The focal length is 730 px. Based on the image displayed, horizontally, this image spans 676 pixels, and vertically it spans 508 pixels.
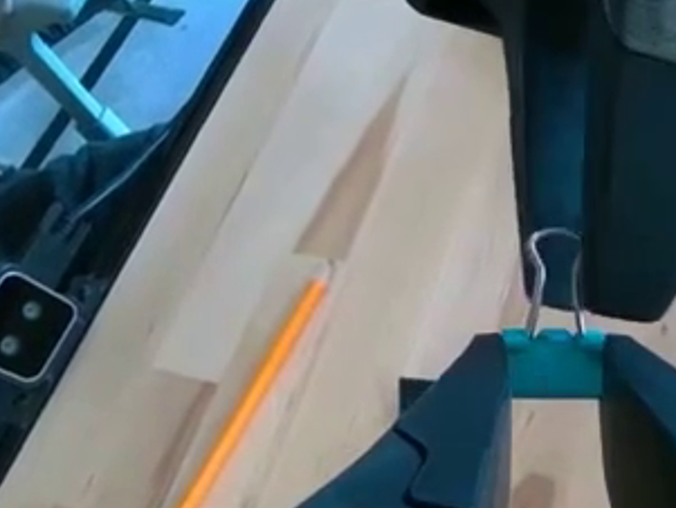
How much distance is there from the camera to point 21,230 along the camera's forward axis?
2.317 feet

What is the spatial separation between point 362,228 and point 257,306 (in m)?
0.06

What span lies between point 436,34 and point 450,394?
350mm

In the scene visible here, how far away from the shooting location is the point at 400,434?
0.241ft

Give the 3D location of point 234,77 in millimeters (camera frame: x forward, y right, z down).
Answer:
(464, -60, -108)

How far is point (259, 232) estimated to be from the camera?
1.271 feet

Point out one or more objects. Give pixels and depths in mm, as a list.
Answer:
- teal binder clip (549, 365): 101 mm

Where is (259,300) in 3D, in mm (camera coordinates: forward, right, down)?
(364, -35, 22)

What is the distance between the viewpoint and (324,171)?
0.39 m

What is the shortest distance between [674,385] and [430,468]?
0.113 feet

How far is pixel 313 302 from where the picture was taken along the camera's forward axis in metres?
0.35

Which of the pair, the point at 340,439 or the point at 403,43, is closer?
the point at 340,439

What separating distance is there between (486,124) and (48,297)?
0.23 metres

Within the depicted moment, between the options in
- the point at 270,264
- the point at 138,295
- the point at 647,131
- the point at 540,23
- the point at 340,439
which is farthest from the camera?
the point at 138,295

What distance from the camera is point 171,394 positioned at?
14.15 inches

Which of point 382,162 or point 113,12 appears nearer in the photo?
point 382,162

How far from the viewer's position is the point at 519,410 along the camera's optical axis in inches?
10.82

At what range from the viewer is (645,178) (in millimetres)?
91
